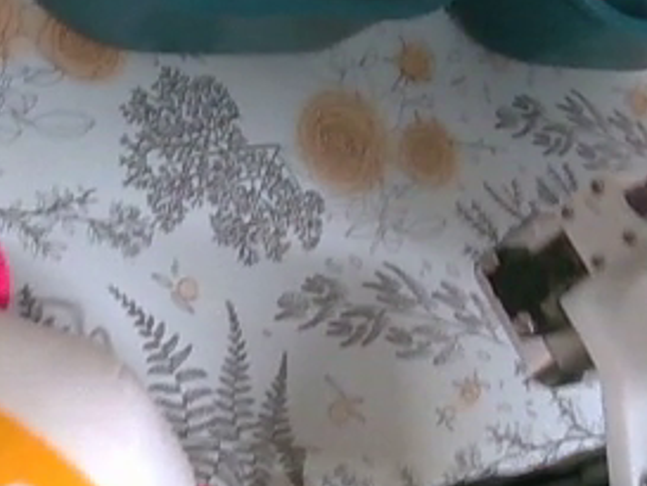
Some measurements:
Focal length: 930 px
Camera-to-point at 347,202 range?

14.1 in

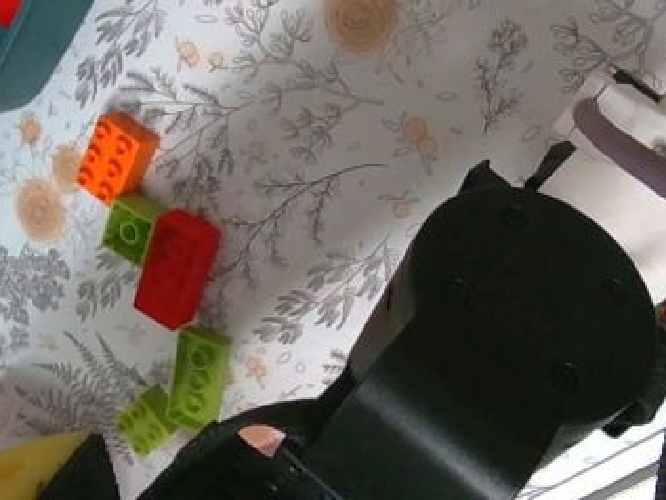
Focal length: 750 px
Camera-to-point at 621,313 range?

6.2 in

